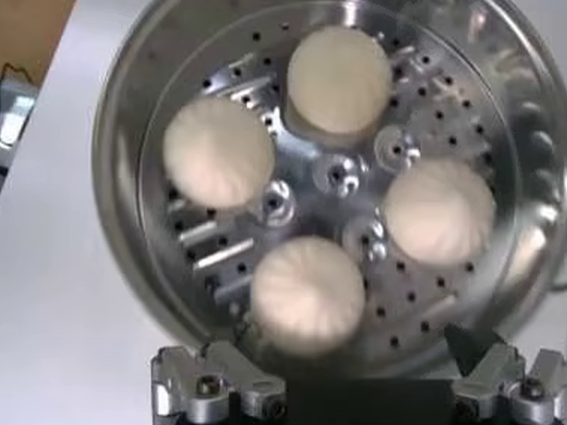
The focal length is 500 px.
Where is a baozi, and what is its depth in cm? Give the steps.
Position in the image: (338, 77)
Endpoints: (339, 26), (339, 135)
Span in the image = 135 − 26 = 109 px
True span ≈ 7.5 cm
Depth = focal length × true span ÷ span in the image = 500 × 7.5 ÷ 109 = 34.4 cm
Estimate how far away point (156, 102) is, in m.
0.350
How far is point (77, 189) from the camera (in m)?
0.491
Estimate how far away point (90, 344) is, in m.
0.460
